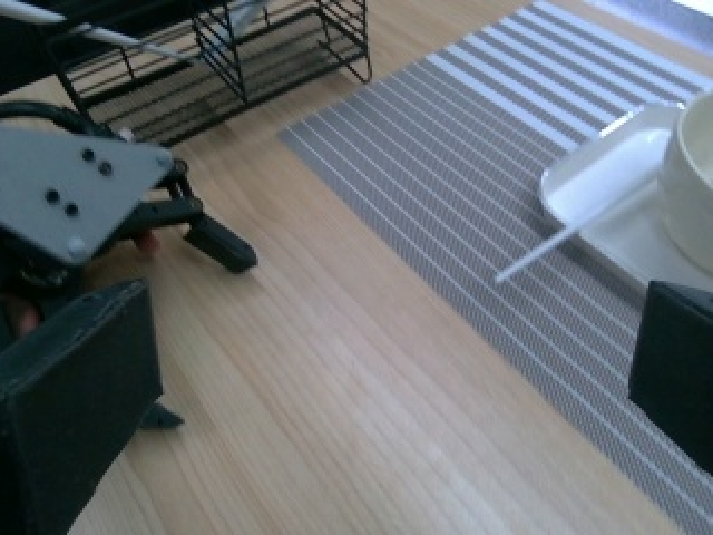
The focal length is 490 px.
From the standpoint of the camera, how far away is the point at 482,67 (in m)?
0.400

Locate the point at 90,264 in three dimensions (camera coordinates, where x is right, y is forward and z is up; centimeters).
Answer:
(-16.7, 29.9, 0.2)

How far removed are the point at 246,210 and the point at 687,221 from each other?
256 mm

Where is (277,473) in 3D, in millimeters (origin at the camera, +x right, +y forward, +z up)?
(-37, 226, -96)

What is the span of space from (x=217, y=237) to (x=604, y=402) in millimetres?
218

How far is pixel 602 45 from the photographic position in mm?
414

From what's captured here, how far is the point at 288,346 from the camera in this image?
26.3cm

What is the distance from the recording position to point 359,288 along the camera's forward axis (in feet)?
0.928

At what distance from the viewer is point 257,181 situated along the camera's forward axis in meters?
0.335

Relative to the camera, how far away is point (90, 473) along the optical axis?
6.6 centimetres

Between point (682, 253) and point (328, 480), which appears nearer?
point (328, 480)

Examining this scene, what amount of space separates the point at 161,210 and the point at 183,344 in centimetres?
7.4

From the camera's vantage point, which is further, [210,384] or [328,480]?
[210,384]

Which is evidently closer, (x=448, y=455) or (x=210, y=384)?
(x=448, y=455)

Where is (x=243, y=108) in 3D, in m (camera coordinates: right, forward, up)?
(-0.079, 0.338, 0.112)

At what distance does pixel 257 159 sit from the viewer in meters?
0.348

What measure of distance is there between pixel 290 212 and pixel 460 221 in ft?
0.358

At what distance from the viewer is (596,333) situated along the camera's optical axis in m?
0.261

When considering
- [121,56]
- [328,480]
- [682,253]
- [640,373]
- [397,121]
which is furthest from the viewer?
[121,56]

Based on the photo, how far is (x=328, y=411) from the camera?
242mm

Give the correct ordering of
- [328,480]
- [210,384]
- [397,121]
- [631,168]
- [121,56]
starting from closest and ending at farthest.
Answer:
[328,480], [210,384], [631,168], [397,121], [121,56]

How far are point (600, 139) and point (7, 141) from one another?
328 mm

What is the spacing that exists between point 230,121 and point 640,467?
13.40 inches
